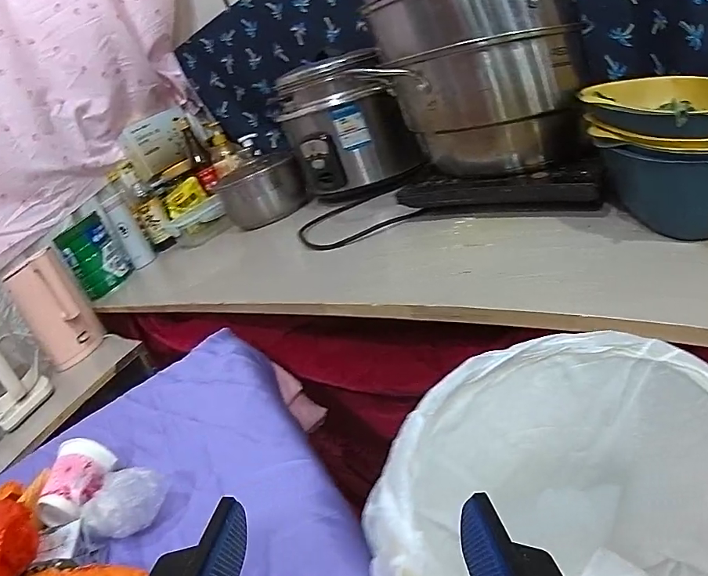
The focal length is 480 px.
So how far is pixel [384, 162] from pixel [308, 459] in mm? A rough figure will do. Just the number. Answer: 583
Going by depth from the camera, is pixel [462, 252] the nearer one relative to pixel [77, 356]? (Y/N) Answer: Y.
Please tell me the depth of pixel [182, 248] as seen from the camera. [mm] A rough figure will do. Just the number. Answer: 1080
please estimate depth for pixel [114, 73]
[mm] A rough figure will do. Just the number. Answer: 1110
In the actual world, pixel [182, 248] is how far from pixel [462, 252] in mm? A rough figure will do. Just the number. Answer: 754
